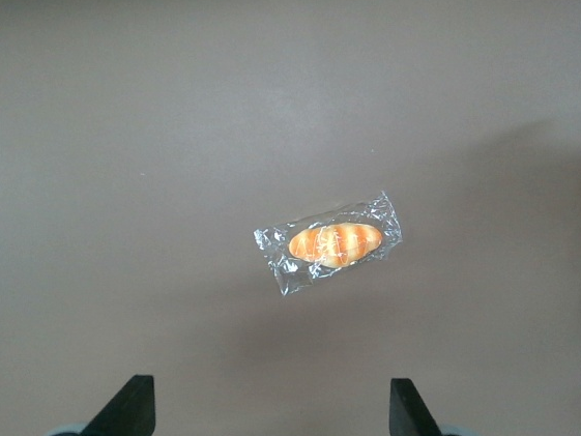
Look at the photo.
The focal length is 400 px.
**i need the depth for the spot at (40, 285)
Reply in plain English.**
The spot at (40, 285) has a depth from the camera of 595 millimetres.

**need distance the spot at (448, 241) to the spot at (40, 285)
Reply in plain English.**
The Euclidean distance from the spot at (448, 241) to the spot at (40, 285) measures 608 millimetres.

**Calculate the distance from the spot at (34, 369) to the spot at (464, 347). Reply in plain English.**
A string stretched from the spot at (34, 369) to the spot at (464, 347) would measure 661 millimetres.

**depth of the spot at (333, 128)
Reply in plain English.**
The spot at (333, 128) is at a depth of 574 millimetres.

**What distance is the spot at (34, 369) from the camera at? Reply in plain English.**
The depth at the spot at (34, 369) is 608 millimetres.

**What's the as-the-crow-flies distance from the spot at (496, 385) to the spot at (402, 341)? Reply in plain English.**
distance from the spot at (496, 385) to the spot at (402, 341) is roughly 172 millimetres

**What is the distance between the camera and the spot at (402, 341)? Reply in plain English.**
The camera's distance to the spot at (402, 341) comes out to 605 millimetres.

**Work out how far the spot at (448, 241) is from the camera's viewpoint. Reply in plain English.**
Relative to the camera, the spot at (448, 241) sits at a depth of 591 millimetres.

